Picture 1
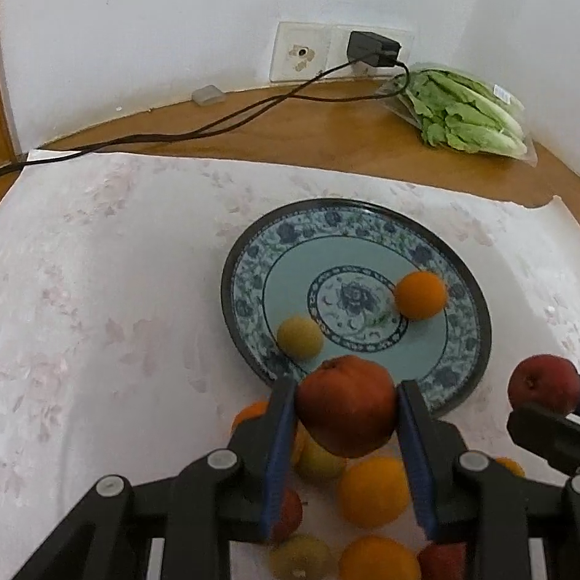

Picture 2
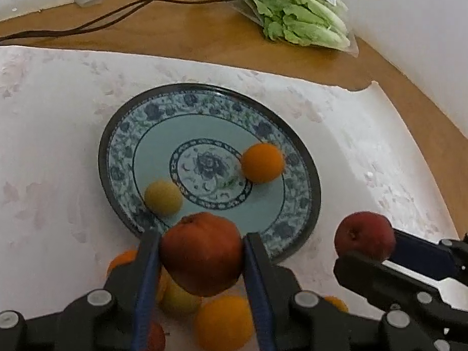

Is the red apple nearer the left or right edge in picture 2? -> right
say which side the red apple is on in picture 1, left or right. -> right
